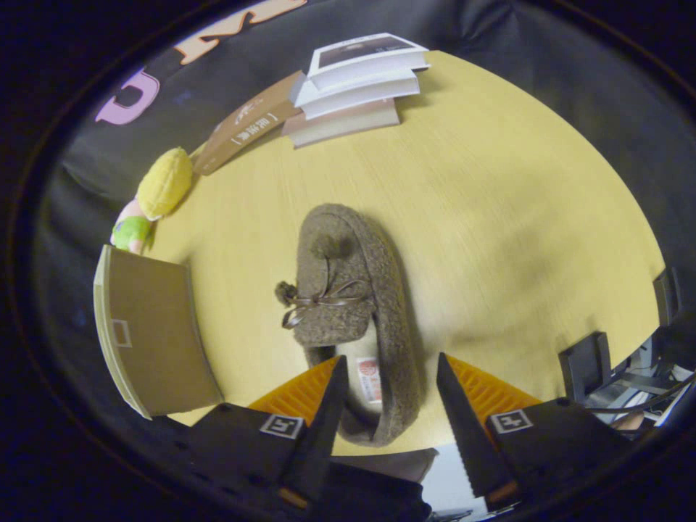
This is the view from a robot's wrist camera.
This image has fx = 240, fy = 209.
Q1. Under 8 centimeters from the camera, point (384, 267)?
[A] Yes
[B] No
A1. [B]

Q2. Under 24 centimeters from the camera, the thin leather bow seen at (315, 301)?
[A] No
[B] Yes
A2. [B]

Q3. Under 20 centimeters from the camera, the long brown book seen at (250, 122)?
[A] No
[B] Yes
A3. [A]

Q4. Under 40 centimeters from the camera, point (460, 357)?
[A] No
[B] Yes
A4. [B]

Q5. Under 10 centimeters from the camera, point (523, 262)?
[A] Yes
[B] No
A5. [B]

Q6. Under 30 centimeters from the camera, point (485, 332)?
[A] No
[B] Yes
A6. [B]

